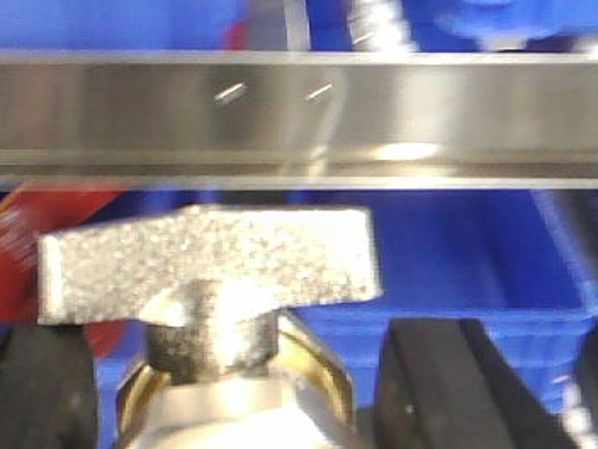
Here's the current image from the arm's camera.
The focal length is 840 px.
[INFO] distance from the valve at (209, 257) to the spot at pixel (33, 334): 2.6 centimeters
[INFO] the valve at (209, 257) observed depth: 11.4 centimeters
[INFO] camera-to-spot at pixel (226, 364) distance: 10.9 centimeters
[INFO] the spot at pixel (240, 7) depth value: 52.0 centimeters
